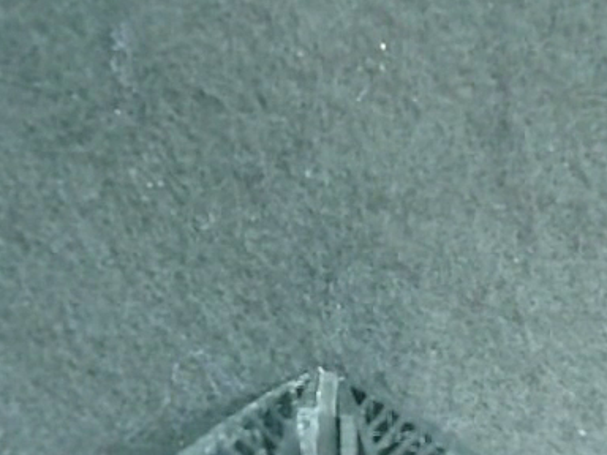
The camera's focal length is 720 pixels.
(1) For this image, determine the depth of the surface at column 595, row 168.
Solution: about 12.7 centimetres
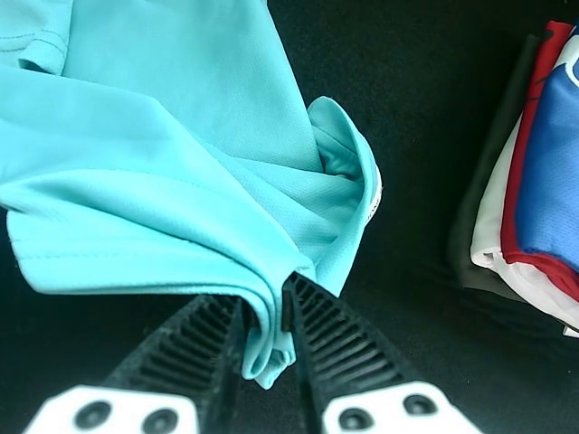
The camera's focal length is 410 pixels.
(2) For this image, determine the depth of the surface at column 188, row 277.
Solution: about 12.0 centimetres
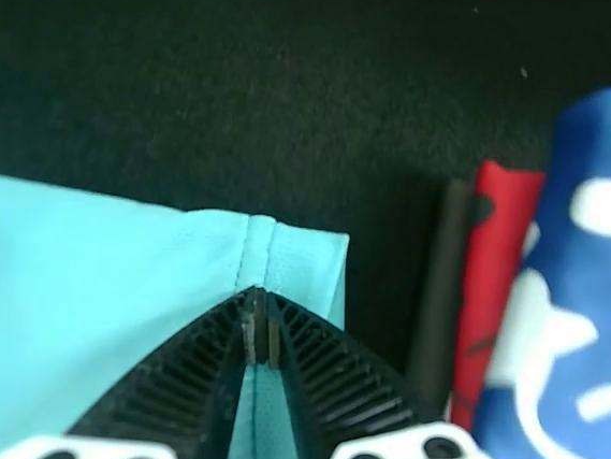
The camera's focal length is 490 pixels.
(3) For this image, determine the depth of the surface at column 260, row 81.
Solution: about 13.6 centimetres
